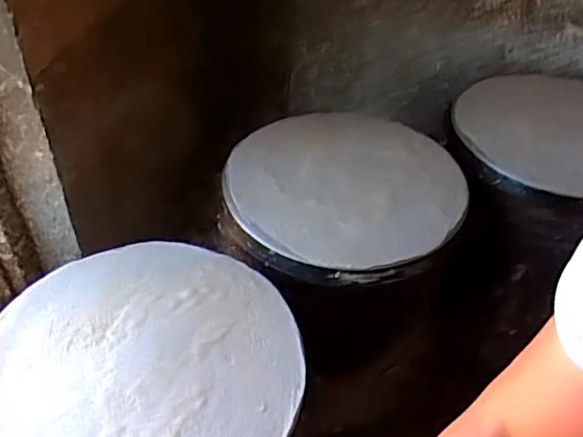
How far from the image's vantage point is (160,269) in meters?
0.77

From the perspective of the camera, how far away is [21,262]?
1053mm

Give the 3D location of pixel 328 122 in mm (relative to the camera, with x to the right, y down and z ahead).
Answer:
(66, -172, 1043)

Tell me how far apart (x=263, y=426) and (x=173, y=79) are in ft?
3.00

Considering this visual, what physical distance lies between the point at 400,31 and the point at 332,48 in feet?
0.55

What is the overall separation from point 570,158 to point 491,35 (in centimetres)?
47.6

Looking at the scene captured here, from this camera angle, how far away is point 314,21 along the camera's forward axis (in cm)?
138.6

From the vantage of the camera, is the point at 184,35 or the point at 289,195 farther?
the point at 184,35

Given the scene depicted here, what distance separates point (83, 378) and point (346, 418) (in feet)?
2.08

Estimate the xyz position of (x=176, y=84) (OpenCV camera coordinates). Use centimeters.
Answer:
(-26.5, -30.8, 133.6)

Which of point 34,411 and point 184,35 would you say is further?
point 184,35

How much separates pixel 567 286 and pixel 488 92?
0.89 meters

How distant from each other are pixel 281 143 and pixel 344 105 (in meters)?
0.59

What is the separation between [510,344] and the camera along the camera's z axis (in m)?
1.17

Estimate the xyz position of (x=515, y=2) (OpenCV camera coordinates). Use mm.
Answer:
(502, -485, 1303)

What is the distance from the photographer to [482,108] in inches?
43.39

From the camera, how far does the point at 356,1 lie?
4.418 feet

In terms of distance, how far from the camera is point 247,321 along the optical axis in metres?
0.72

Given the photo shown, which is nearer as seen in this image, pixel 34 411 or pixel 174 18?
pixel 34 411

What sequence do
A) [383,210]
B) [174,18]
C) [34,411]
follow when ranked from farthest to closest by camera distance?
[174,18]
[383,210]
[34,411]

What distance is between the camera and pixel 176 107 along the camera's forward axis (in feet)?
4.58

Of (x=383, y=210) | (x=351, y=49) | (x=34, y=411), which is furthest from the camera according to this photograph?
(x=351, y=49)

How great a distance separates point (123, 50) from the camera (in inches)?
46.83
